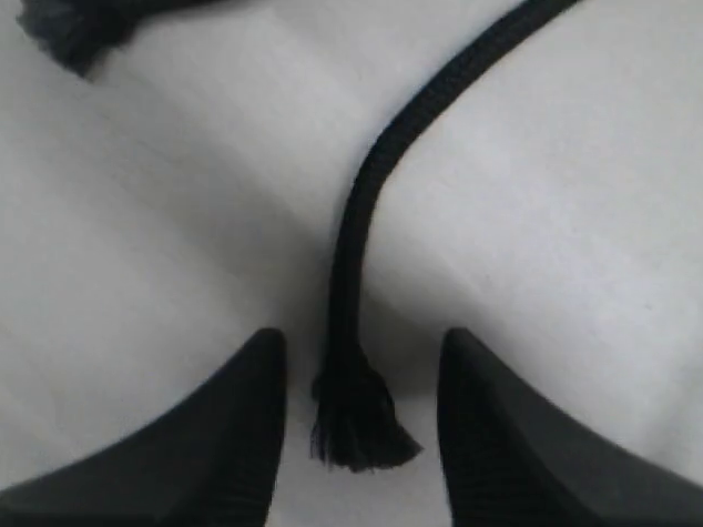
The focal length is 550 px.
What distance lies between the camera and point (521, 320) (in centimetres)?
13.6

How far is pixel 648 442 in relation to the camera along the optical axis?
0.14 meters

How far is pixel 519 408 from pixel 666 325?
74 mm

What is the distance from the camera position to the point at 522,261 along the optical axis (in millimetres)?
134

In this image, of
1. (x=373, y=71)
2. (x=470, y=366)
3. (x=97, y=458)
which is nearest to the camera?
(x=97, y=458)

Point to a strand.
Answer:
[353,252]

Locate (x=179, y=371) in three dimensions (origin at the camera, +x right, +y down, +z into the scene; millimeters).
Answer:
(-43, 27, 138)

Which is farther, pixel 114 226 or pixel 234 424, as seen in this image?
pixel 114 226

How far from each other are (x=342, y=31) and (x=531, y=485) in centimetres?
10.4

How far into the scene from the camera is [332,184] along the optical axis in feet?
0.43

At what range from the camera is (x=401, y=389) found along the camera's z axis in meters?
0.14

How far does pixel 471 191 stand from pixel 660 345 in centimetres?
6.0

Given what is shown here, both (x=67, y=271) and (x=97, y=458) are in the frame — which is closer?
(x=97, y=458)

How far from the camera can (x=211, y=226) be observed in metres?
0.13

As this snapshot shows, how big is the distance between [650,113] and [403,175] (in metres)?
0.06

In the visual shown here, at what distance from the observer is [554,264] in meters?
0.13

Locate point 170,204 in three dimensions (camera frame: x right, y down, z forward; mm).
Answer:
(-44, -14, 133)

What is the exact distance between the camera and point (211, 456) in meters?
0.07
